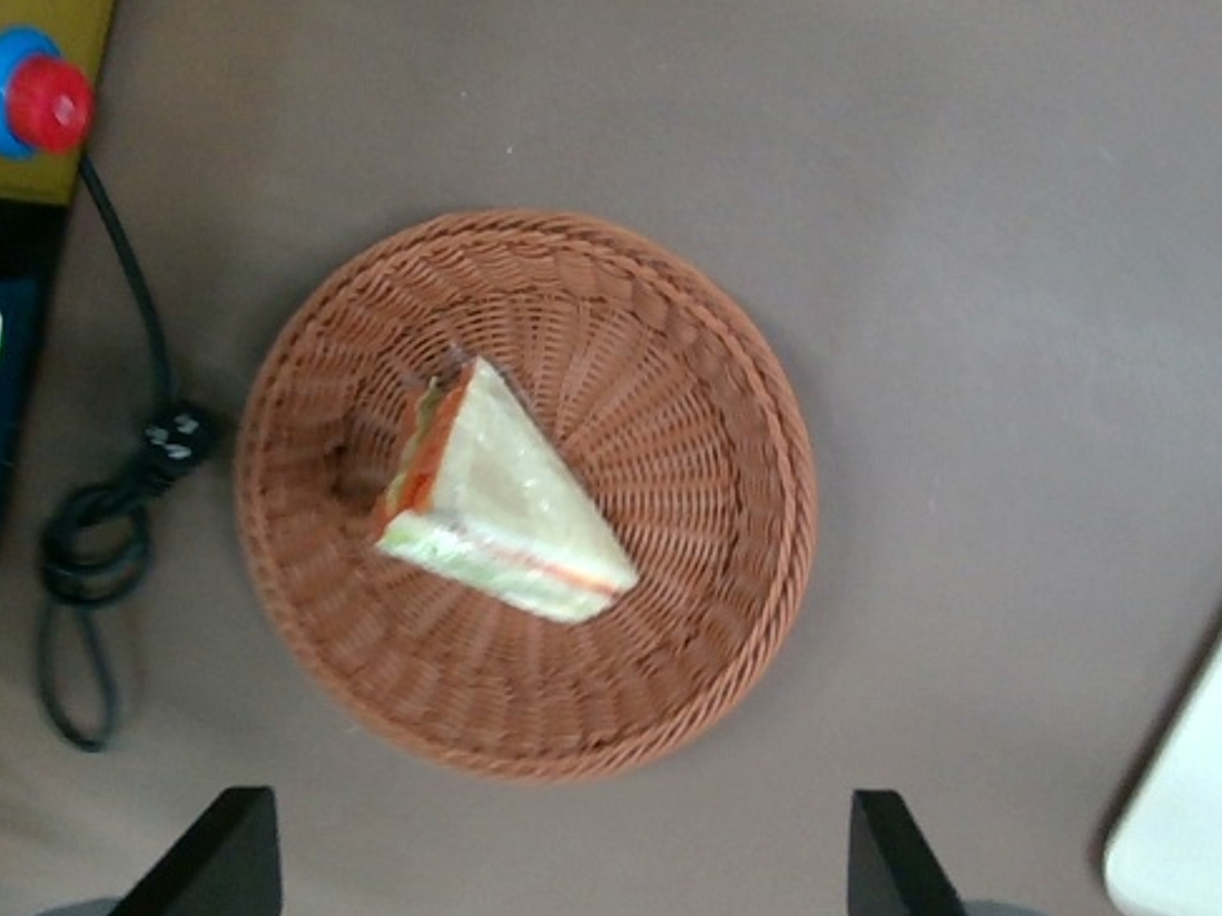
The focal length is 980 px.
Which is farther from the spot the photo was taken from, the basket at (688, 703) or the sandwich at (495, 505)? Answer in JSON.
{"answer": "basket"}
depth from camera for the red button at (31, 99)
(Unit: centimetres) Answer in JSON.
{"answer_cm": 43.0}
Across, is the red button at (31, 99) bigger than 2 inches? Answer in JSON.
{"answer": false}
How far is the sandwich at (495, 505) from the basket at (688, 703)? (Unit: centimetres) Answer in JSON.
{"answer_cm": 15.5}
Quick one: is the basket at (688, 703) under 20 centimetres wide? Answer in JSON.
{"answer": false}
